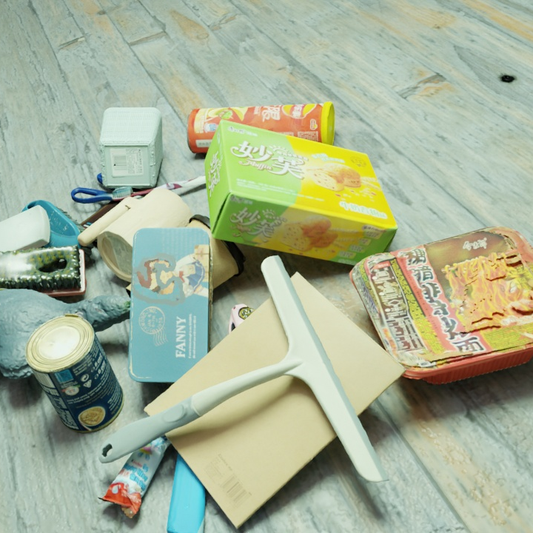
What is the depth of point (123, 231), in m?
0.843
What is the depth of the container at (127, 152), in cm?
101.1
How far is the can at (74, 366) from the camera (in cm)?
71.9
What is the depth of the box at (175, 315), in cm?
74.1
